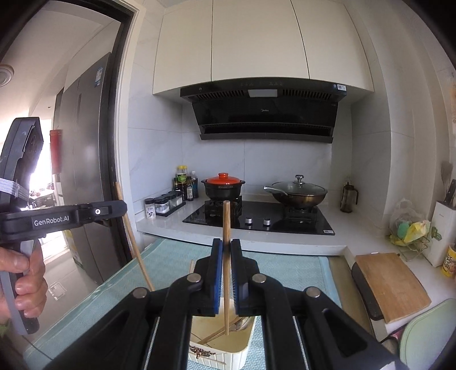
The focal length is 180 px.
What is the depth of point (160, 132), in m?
1.01
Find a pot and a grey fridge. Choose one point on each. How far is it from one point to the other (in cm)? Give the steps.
Pot: pixel (222, 188), depth ≈ 93.8 cm
Grey fridge: pixel (102, 252), depth ≈ 98.6 cm
Gap in the image plane ≈ 97.8 cm
Depth gap = 98.6 - 93.8 = 4.8 cm
Total distance = √(gap in the image plane² + depth gap²) = √(97.8² + 4.8²) = 97.9 cm
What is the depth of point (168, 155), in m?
1.14
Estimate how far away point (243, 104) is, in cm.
92.4
